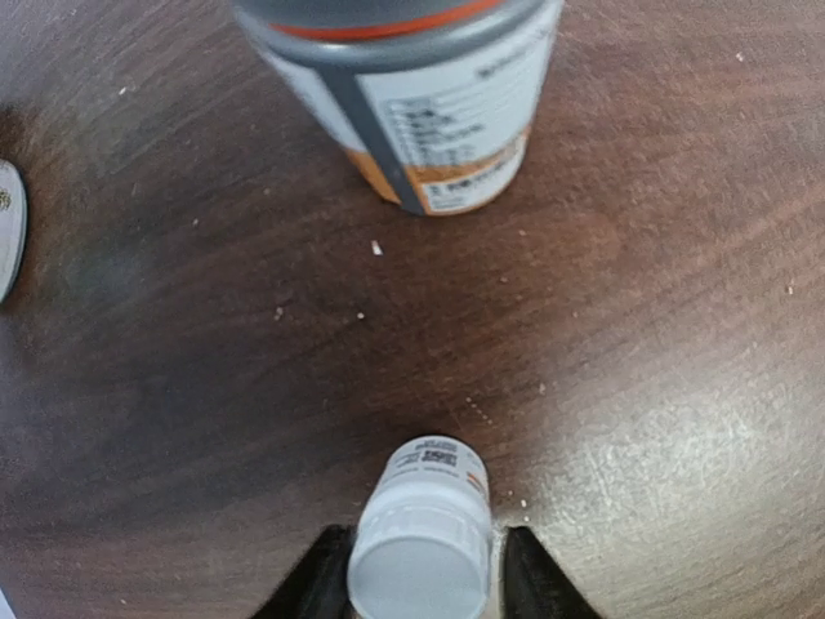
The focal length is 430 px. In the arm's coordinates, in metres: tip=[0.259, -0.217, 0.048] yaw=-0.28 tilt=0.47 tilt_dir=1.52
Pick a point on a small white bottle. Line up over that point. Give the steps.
Small white bottle: at (420, 535)
Where the gripper would land: (428, 547)
Error right in the image ≈ 0.001 m
Error up in the image ≈ 0.013 m
Image right, in the arm's axes = (cos(yaw), sin(yaw)) = (cos(-0.28), sin(-0.28)) = (0.961, -0.276)
Image up, in the arm's axes = (-sin(yaw), cos(yaw)) = (0.276, 0.961)
Move = error right × image right + error up × image up = 0.001 × (0.961, -0.276) + 0.013 × (0.276, 0.961) = (0.005, 0.012) m
New position = tip + move = (0.259, -0.217) + (0.005, 0.012) = (0.264, -0.205) m
Length of the move = √(0.005² + 0.012²) = 0.013 m
Lined up already (within 0.02 m)? 0.013 < 0.02, so yes
